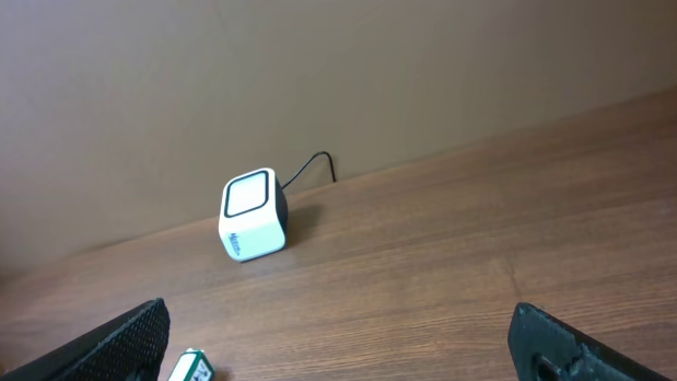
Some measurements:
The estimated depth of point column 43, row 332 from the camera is 538 mm.
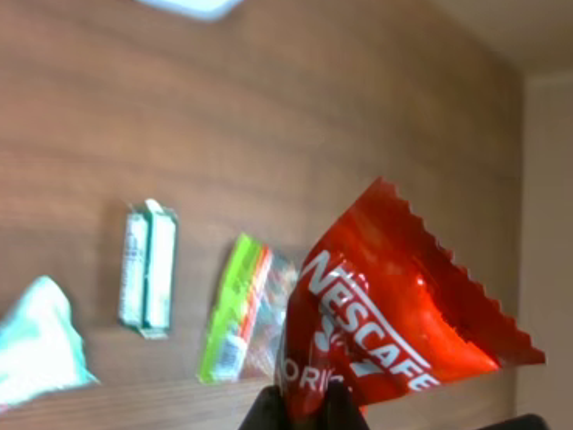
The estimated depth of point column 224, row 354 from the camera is 456 mm.
